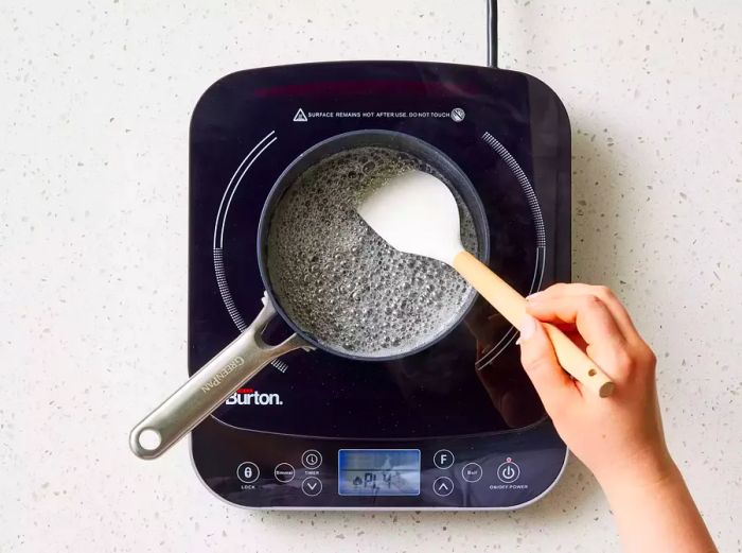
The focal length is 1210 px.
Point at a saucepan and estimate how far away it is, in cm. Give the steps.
Pixel: (250, 340)
Edge pixels: (139, 454), (441, 152)
Apparent size = sqrt((441 - 139)^2 + (454 - 152)^2) = 427 px
Actual size: about 32.3 cm
Depth = focal length * actual size / apparent size = 1210 * 32.3 / 427 = 91.5 cm
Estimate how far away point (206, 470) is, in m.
0.97
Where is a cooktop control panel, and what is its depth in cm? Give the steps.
Pixel: (388, 470)
Edge pixels: (200, 470), (563, 464)
Apparent size = sqrt((563 - 200)^2 + (470 - 464)^2) = 363 px
Actual size: about 29.1 cm
Depth = focal length * actual size / apparent size = 1210 * 29.1 / 363 = 97.0 cm
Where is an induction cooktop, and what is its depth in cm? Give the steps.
Pixel: (392, 402)
Edge pixels: (373, 507), (383, 62)
Apparent size = sqrt((383 - 373)^2 + (507 - 62)^2) = 445 px
Actual size: about 35.6 cm
Depth = focal length * actual size / apparent size = 1210 * 35.6 / 445 = 96.8 cm
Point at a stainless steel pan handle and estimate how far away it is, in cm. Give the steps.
Pixel: (210, 386)
Edge pixels: (134, 452), (297, 335)
Apparent size = sqrt((297 - 134)^2 + (452 - 335)^2) = 201 px
Actual size: about 14.8 cm
Depth = focal length * actual size / apparent size = 1210 * 14.8 / 201 = 89.1 cm
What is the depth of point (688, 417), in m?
0.99
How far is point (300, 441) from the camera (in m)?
0.97
